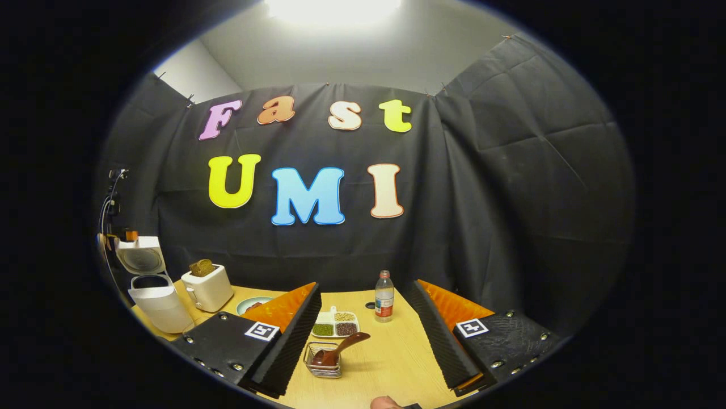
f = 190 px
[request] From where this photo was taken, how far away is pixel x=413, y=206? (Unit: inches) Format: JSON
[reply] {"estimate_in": 36.5}
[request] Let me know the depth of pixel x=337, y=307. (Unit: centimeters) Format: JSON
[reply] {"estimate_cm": 60.4}
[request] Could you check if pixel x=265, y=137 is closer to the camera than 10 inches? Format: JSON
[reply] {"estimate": false}
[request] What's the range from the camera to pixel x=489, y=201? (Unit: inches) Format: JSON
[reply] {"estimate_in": 26.0}
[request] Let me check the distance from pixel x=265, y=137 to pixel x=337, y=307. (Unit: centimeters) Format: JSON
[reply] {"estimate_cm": 97.0}
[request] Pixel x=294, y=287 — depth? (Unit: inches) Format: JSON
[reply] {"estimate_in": 30.7}
